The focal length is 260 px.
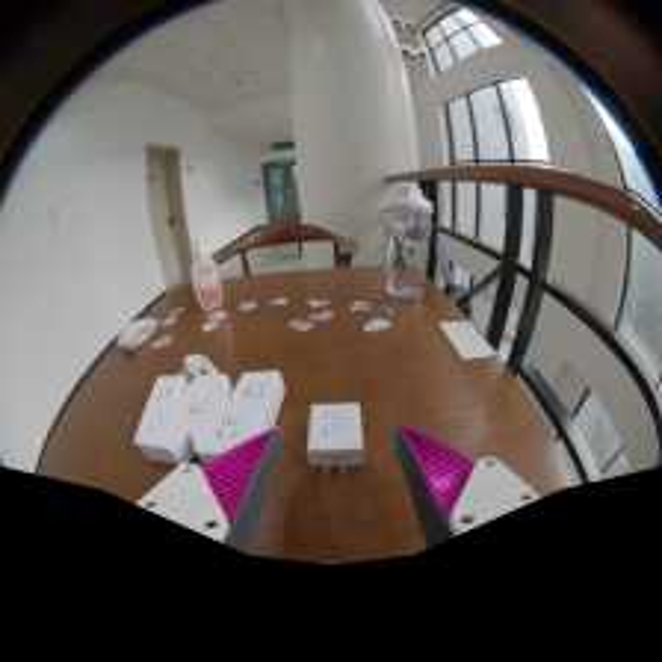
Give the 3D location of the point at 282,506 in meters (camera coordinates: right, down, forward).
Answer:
(-0.039, 0.140, 0.166)

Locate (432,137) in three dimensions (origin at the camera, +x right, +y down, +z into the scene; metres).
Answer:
(2.406, -4.575, 4.459)

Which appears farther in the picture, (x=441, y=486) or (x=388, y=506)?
(x=388, y=506)

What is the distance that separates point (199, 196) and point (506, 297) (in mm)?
4432

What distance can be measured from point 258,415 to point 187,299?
0.483 meters

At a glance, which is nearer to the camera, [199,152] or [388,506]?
[388,506]

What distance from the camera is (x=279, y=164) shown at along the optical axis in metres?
5.874

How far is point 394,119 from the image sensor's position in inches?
44.86

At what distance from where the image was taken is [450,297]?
29.66 inches

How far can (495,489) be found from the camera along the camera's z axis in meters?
0.067

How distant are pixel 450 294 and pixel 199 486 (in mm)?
829

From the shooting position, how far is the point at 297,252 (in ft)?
13.699

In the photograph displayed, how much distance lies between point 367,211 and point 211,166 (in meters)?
4.121

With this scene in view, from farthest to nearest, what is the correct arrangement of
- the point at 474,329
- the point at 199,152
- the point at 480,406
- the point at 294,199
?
the point at 294,199 > the point at 199,152 > the point at 474,329 > the point at 480,406

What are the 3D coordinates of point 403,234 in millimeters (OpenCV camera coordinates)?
(117, -155, 391)

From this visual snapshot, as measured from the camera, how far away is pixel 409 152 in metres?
1.284

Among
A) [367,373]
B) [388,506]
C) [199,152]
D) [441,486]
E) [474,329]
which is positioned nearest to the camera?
[441,486]

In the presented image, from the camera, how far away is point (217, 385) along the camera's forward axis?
0.822 ft

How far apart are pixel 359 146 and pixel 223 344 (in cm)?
139.8

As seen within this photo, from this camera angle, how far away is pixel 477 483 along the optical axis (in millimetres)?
74

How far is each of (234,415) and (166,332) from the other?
326mm

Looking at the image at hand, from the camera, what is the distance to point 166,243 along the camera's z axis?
2.868m
